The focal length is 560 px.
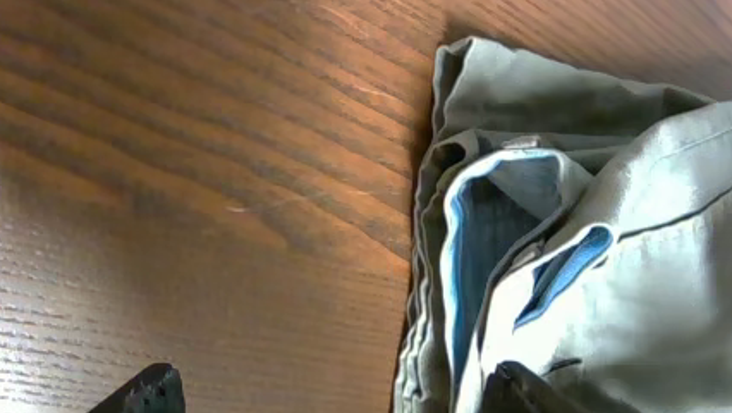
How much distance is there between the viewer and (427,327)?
24.0 cm

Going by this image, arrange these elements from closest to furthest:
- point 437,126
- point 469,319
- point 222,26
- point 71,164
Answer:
1. point 71,164
2. point 222,26
3. point 469,319
4. point 437,126

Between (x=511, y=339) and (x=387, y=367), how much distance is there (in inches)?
2.19

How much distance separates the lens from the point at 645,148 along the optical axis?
22.3 centimetres

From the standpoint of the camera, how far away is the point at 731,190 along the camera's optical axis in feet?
0.893

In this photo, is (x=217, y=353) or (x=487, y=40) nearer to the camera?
(x=217, y=353)

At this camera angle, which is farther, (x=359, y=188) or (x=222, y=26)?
(x=359, y=188)

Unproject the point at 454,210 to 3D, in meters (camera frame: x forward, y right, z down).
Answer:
(0.213, 0.033, 0.001)

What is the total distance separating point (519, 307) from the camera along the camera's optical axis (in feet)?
0.685

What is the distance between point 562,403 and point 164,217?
14.6 centimetres

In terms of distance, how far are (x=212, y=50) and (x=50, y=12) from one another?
5.1cm

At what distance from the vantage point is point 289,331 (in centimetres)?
21.6

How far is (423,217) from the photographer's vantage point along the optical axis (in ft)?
0.759

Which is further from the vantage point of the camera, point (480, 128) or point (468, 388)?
point (480, 128)

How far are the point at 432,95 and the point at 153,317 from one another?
14.3 centimetres

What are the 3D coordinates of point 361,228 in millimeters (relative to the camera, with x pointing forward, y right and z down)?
(229, -2, 9)

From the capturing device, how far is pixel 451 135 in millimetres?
245

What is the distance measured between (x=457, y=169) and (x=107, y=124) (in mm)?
126

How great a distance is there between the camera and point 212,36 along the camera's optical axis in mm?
191

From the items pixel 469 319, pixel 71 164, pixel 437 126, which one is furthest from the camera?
pixel 437 126

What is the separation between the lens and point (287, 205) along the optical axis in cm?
21.1

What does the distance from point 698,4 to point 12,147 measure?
36.7 centimetres

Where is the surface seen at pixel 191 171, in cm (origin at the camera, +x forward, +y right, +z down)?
(19.1, -6.1, -1.2)
